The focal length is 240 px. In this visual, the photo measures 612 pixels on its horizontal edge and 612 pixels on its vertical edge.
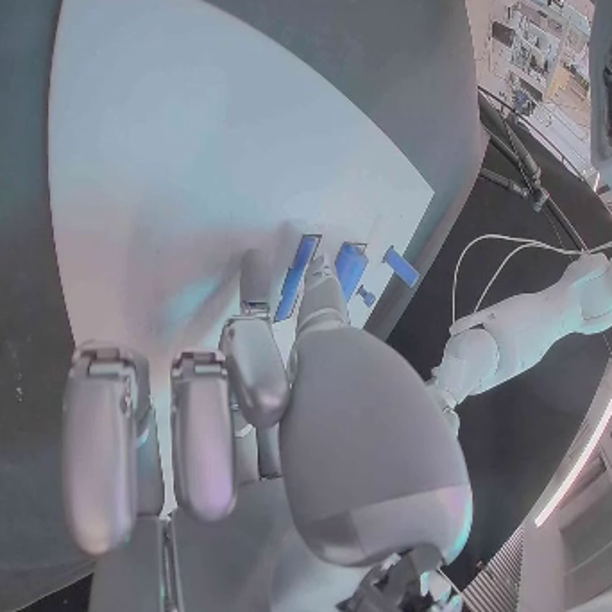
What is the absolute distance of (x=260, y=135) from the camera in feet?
0.311

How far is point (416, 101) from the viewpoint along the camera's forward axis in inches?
6.43

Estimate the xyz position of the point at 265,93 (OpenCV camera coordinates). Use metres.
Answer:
(-0.016, -0.071, 0.086)

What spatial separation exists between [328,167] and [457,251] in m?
0.692

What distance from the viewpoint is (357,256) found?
0.166 meters

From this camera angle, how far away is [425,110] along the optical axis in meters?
0.180

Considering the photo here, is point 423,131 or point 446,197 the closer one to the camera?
point 423,131

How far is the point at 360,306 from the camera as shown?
31.1cm

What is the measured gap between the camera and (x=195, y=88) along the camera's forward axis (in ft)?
0.216

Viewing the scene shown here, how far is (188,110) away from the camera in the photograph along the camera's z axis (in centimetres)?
6.9

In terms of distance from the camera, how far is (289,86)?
0.091m

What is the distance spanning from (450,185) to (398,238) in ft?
0.616

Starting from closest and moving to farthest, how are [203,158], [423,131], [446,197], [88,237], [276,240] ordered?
1. [88,237]
2. [203,158]
3. [276,240]
4. [423,131]
5. [446,197]

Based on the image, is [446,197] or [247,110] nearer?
[247,110]

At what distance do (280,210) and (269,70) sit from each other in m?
0.058

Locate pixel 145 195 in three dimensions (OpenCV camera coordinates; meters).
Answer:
(-0.057, -0.033, 0.072)

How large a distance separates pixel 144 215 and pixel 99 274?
2.5 centimetres

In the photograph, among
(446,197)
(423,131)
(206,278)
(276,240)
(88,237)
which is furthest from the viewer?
(446,197)

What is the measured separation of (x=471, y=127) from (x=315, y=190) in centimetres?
35.8

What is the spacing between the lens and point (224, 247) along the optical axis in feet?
0.369

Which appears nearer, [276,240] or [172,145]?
[172,145]

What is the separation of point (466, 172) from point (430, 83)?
0.351m

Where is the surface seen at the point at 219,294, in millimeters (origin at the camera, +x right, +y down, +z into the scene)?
(-47, -5, 126)
